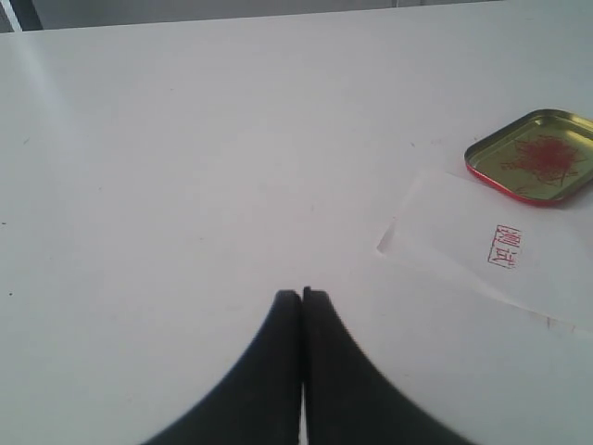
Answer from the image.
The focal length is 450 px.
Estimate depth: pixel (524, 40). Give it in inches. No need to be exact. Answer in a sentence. Pixel (524, 40) sits about 23 inches away.
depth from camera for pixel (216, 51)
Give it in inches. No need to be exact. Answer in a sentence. I'd say 24 inches.
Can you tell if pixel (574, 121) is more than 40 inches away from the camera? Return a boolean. False
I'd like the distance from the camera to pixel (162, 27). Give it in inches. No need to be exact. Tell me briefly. 26 inches or so.
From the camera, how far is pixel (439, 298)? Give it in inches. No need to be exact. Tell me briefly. Around 11 inches.
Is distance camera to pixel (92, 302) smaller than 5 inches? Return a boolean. False
